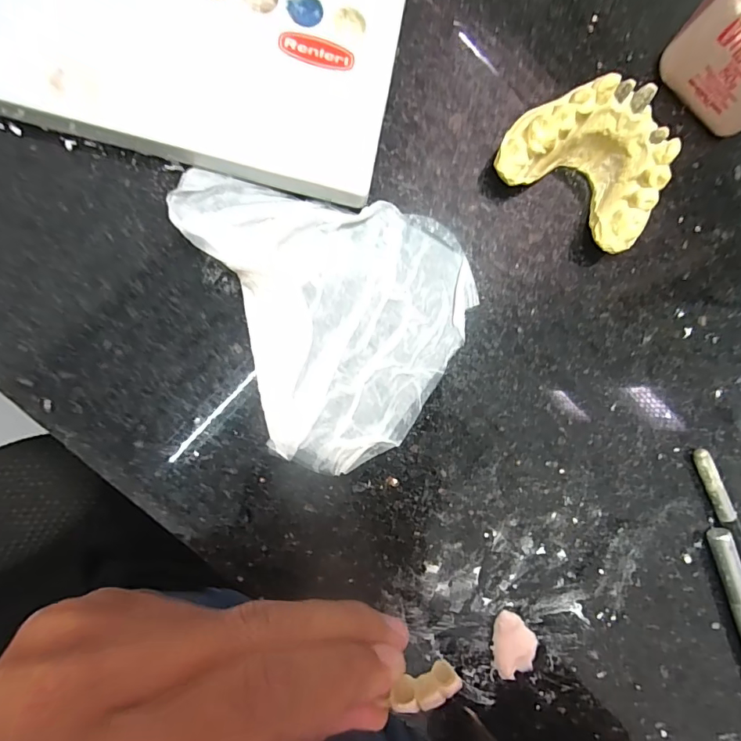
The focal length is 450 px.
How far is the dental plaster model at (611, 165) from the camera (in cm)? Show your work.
Opposite edges: (508, 129), (646, 226)
Actual span: about 5.6 cm
Span in pixels = sqrt((646 - 508)^2 + (226 - 129)^2) = 169 px
Depth = focal length * actual span / span in pixels = 450 * 5.6 / 169 = 14.9 cm
